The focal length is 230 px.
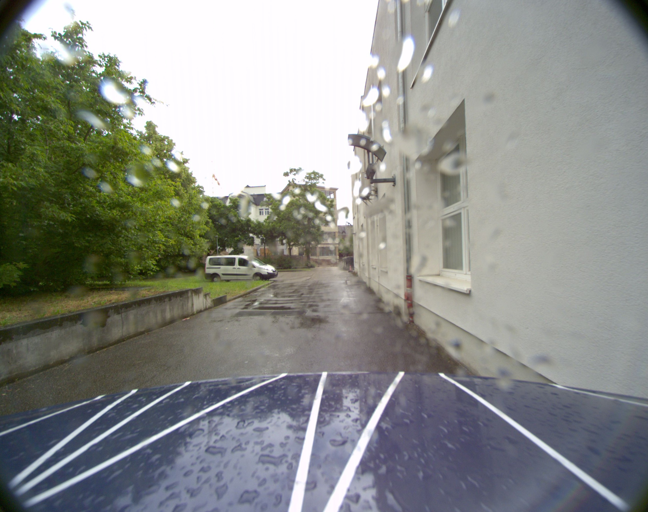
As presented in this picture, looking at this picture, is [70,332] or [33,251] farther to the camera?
[33,251]

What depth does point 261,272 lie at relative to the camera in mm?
15097

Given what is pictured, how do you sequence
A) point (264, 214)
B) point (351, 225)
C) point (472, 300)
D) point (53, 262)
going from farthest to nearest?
point (264, 214), point (351, 225), point (53, 262), point (472, 300)

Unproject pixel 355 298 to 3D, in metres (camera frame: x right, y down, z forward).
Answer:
(1.16, 1.55, 8.84)

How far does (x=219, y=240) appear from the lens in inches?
1234

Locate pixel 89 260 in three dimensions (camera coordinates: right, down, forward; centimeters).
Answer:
(-627, 6, 605)

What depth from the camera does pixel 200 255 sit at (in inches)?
903

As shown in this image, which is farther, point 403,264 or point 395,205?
point 395,205

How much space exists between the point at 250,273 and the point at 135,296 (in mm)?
8667

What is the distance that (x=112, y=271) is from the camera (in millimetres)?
7799

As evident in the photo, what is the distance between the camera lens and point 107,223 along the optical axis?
593 cm

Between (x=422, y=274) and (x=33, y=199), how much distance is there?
825cm

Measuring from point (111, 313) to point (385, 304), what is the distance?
6.56 metres

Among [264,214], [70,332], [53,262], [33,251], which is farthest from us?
[264,214]

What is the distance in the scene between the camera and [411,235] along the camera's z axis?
474 cm

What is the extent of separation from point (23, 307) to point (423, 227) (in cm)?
881

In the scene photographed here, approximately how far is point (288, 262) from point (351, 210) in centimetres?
1422

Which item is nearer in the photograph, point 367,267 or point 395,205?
point 395,205

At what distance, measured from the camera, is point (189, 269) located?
2900cm

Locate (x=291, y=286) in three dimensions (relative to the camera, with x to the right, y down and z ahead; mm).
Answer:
(-2028, 1655, 13693)

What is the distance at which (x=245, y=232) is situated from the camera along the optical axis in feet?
103

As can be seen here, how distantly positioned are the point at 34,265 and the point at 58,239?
725 millimetres

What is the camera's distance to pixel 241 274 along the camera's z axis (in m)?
15.2
